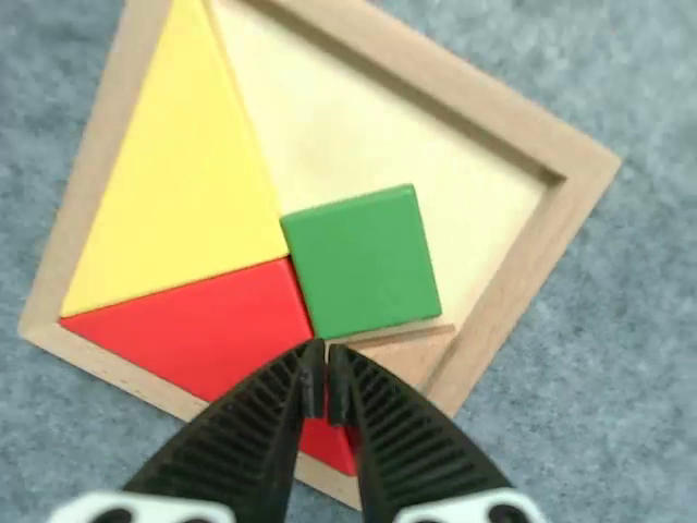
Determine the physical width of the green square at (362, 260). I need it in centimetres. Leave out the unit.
3.5

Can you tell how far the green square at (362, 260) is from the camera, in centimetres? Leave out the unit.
12.9

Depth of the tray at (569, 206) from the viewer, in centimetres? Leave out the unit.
12.4

